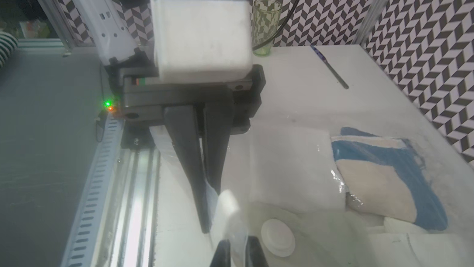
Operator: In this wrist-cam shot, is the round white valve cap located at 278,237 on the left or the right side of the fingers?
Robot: right
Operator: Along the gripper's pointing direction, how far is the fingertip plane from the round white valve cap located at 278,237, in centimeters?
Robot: about 16.5 centimeters
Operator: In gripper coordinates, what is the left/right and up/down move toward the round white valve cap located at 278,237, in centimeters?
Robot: right by 9.5 centimeters, then down by 21.6 centimeters
